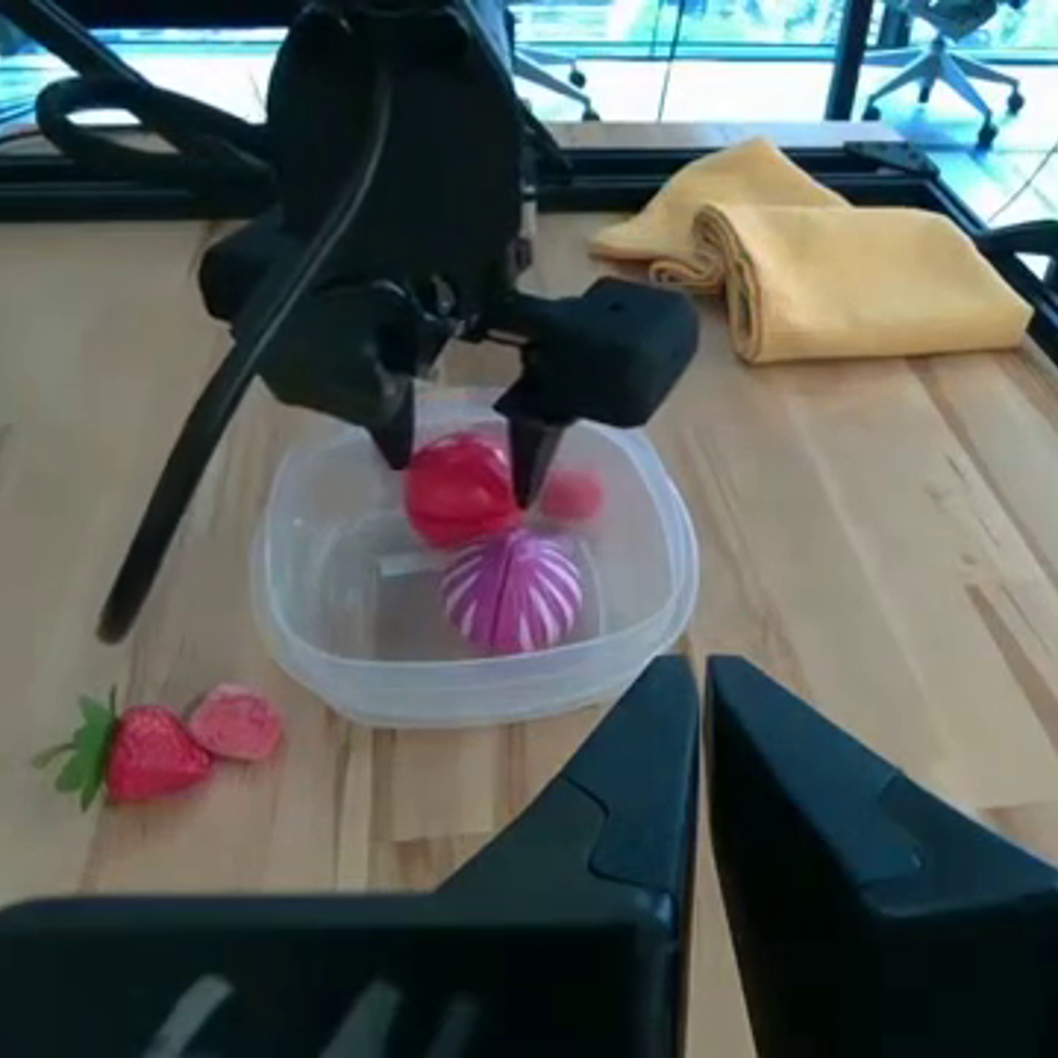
Q: Would the centre of the photo get closer to the strawberry at <139, 759> if the strawberry at <139, 759> were nudged slightly rightward?
[A] no [B] yes
A: B
Q: Turn this picture upside down. Is the strawberry at <139, 759> then on the right or left of the red tomato-like toy at <459, 480>?
[A] left [B] right
A: B
Q: If a tape measure were stretched from the red tomato-like toy at <459, 480> to the fruit at <236, 730>, which way would it unroll in the image, right or left?
[A] left [B] right
A: A
Q: Would light from a torch held at the fruit at <236, 730> have to travel left or right across the picture to reach the purple-and-white striped toy at <512, 577>?
[A] left [B] right
A: B
Q: Suppose the image is rotated 180 degrees. Which of the red tomato-like toy at <459, 480> or the fruit at <236, 730> would end up nearer the top edge?
[A] the fruit [B] the red tomato-like toy
A: A
